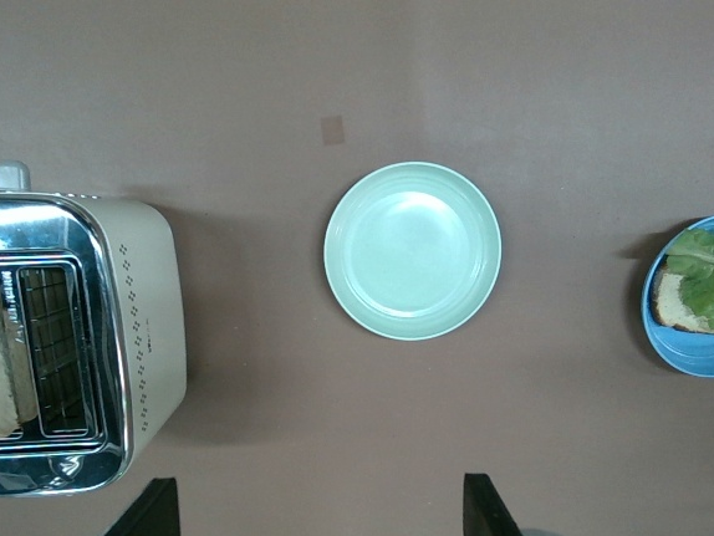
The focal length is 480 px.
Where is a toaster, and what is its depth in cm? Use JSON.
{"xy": [81, 272], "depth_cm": 36.8}
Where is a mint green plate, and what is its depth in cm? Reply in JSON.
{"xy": [413, 249], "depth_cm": 55.5}
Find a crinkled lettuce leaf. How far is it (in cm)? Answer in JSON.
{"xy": [712, 260], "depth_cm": 55.8}
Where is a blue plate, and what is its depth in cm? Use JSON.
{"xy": [703, 355], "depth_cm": 59.6}
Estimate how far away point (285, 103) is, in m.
0.526
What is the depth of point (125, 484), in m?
0.596
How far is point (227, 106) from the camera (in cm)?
52.3
